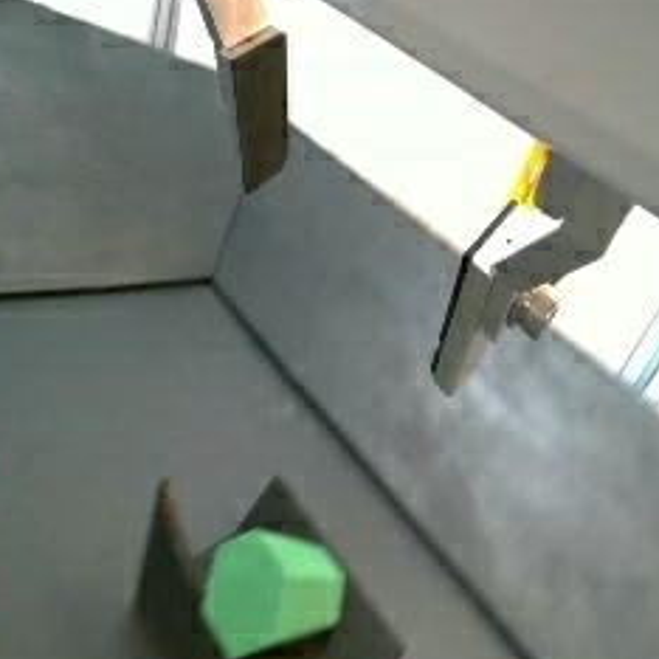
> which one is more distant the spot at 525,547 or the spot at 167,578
spot at 525,547
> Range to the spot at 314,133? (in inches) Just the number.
26.9
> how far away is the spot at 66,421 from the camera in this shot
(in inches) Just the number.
12.4
